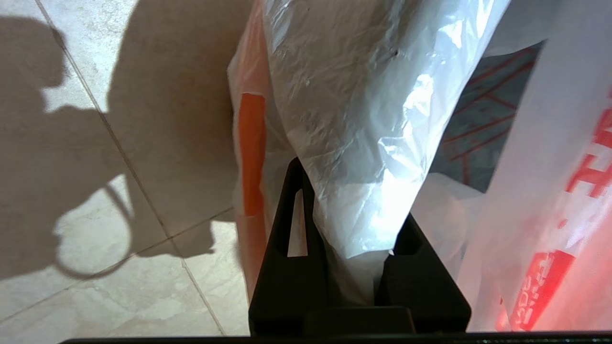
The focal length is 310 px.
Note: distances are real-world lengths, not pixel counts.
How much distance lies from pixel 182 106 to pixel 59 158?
11.9 centimetres

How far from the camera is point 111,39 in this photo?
0.899 feet

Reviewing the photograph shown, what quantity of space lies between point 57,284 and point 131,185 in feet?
0.405

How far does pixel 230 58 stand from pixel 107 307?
31.0cm

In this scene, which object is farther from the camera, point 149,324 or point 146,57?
point 149,324

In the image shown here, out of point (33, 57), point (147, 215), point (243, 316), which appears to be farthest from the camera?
point (243, 316)

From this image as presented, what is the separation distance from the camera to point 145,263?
0.352m

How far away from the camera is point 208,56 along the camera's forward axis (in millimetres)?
320

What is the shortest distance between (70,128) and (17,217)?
0.307ft

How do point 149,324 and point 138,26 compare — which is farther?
point 149,324

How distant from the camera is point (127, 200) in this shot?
1.056 ft

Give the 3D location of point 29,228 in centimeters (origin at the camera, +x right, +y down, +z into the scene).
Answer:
(-25.6, 5.0, 28.5)

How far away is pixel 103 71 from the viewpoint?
0.278 m

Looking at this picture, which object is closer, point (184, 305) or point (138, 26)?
point (138, 26)

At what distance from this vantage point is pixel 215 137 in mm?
351

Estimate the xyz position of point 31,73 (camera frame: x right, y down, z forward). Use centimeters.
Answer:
(-22.6, -8.3, 25.3)

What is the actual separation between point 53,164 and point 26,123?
0.039m

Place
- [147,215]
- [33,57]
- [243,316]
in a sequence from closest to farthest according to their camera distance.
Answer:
1. [33,57]
2. [147,215]
3. [243,316]

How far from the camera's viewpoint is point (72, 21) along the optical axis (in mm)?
257

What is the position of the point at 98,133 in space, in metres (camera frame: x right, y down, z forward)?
(-0.196, -0.040, 0.290)

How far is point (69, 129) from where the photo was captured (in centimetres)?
27.8

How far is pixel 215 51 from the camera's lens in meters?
0.322

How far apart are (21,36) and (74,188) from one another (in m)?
0.132
